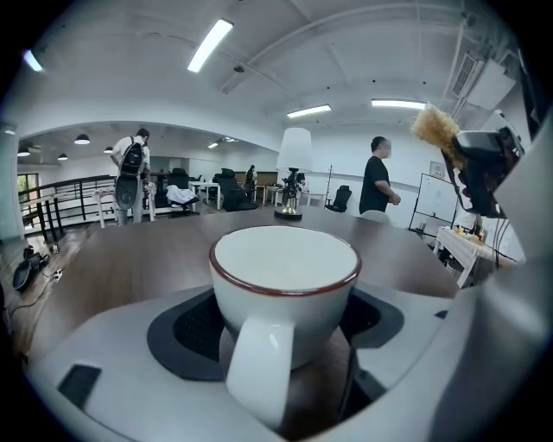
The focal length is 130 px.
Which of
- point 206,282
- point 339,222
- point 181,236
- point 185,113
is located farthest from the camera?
point 185,113

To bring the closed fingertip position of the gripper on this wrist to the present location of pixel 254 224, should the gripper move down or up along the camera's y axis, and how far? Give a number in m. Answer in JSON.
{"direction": "up", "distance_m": 0.035}

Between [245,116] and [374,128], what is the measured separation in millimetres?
3851

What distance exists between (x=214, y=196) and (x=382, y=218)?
493.2 centimetres

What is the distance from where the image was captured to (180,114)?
2.150 meters

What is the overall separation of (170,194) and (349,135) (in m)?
4.882

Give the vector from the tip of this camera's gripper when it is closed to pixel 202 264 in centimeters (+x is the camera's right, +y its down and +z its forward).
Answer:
(-14.4, 2.7, 9.7)

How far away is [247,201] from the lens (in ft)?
8.337

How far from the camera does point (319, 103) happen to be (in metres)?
2.797

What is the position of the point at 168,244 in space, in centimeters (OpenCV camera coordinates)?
(-25.3, 5.8, 24.4)

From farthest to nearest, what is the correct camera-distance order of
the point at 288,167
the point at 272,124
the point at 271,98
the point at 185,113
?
the point at 272,124 > the point at 271,98 > the point at 185,113 > the point at 288,167

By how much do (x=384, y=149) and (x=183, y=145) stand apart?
23.939 feet

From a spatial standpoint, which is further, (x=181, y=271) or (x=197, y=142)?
(x=197, y=142)

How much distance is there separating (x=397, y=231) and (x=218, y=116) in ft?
14.108

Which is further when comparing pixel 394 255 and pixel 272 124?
pixel 272 124

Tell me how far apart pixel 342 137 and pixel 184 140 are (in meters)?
6.672

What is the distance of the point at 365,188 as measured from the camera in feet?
3.978

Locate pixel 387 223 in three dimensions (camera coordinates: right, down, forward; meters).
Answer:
(0.964, 0.032, 0.962)

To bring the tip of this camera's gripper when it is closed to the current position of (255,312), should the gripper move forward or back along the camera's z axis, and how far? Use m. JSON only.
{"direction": "back", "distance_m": 0.067}

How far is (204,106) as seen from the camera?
2459 mm

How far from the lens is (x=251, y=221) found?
0.482 meters

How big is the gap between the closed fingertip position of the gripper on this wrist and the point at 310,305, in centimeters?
7.1

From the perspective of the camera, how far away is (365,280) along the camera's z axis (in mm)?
202

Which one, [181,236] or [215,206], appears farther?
[215,206]

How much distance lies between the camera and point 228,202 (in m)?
2.213

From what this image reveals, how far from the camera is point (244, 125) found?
11.219ft

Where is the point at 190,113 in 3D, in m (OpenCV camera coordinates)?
(-2.164, -2.614, 2.310)
